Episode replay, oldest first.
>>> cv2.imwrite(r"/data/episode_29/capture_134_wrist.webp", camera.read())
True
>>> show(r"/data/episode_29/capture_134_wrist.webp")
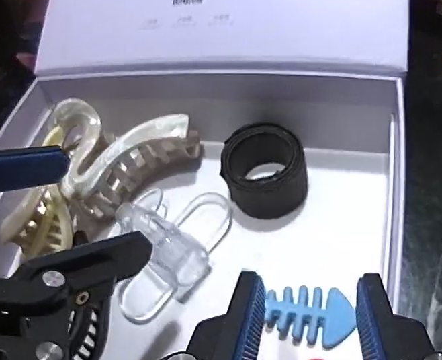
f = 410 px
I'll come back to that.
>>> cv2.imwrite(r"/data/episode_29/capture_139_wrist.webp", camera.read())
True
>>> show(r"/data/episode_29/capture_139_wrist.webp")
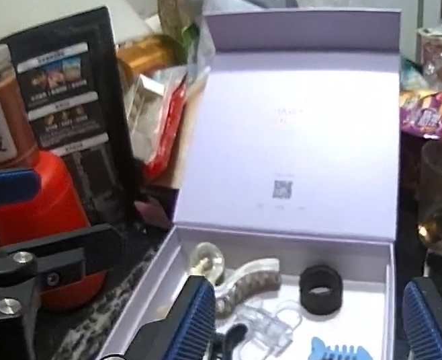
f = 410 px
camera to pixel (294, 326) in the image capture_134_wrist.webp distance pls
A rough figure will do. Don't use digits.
Seven inches.
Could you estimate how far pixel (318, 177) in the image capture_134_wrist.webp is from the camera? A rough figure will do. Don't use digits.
Eight inches.
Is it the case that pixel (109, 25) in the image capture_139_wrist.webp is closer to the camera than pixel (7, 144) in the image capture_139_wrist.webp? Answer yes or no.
No.
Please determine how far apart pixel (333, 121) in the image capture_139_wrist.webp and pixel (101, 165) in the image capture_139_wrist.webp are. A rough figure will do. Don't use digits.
Ten inches.
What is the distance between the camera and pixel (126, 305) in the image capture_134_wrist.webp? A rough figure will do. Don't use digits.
Eight inches.
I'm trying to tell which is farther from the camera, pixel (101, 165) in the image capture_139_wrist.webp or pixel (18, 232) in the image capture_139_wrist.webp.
Pixel (101, 165) in the image capture_139_wrist.webp.
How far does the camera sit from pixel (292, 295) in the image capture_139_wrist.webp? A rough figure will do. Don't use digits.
Fifteen inches.
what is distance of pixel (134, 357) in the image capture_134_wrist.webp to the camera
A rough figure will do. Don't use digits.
Seven inches.
